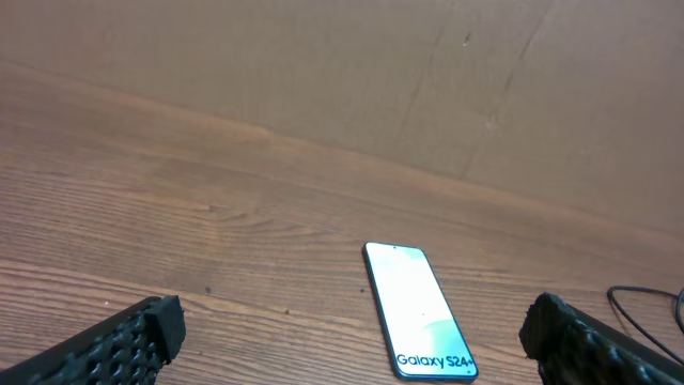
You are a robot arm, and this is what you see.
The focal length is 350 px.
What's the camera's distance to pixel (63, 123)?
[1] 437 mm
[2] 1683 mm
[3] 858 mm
1
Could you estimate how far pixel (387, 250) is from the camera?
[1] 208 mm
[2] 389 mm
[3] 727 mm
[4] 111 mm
2
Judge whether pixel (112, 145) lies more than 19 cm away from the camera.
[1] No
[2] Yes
2
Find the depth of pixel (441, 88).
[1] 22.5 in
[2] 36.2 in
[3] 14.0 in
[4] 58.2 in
1
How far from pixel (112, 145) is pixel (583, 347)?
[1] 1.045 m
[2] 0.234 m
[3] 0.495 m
3
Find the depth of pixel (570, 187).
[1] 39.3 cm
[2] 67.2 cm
2
